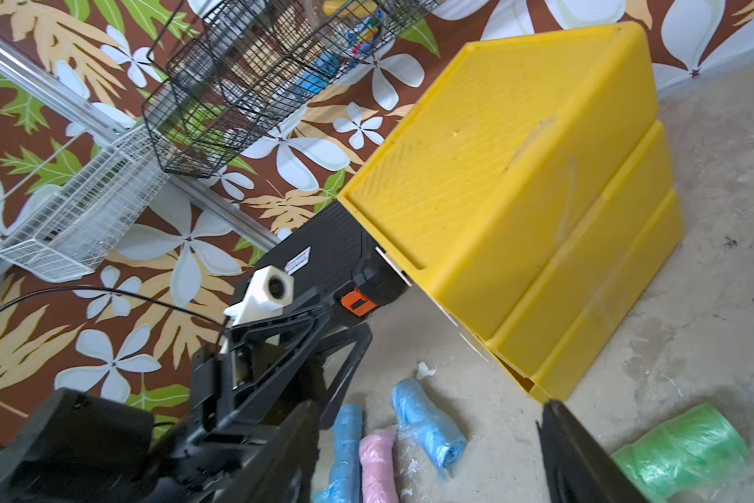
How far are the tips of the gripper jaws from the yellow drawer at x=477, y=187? 0.148 metres
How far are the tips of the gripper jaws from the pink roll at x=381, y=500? 0.327 metres
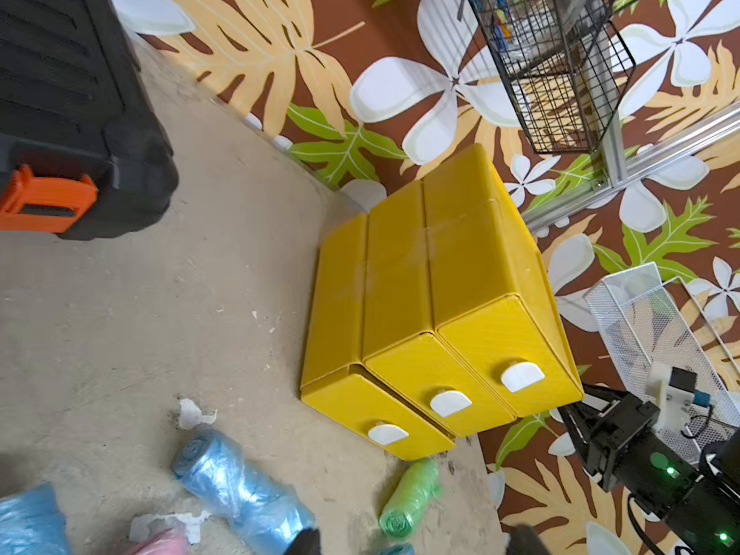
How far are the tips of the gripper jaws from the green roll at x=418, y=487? 0.389 metres
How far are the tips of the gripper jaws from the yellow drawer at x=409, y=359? 0.266 metres
